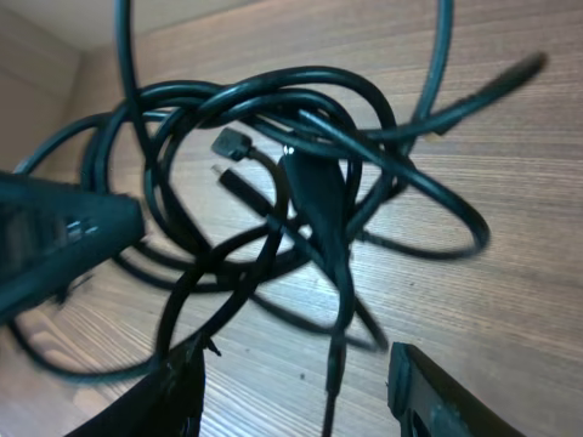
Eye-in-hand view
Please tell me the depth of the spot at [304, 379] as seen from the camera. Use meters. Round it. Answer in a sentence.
Measured from the camera, the spot at [304, 379] is 0.40 meters away.

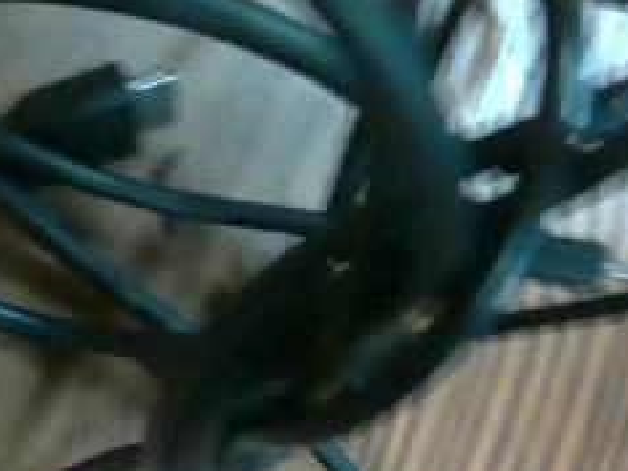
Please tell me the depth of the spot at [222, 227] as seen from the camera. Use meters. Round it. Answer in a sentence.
Measured from the camera, the spot at [222, 227] is 0.20 meters away.

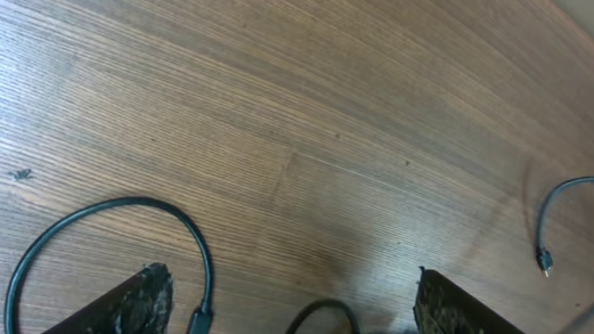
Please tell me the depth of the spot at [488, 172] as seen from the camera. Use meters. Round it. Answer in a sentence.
Measured from the camera, the spot at [488, 172] is 0.39 meters away.

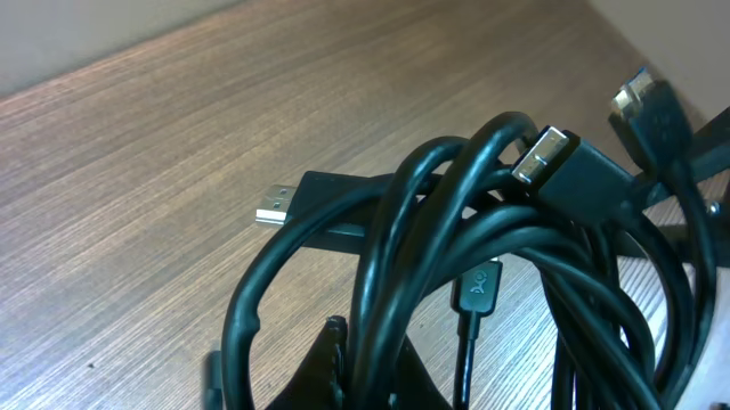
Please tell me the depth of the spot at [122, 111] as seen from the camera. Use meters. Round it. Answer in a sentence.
Measured from the camera, the spot at [122, 111] is 0.36 meters away.

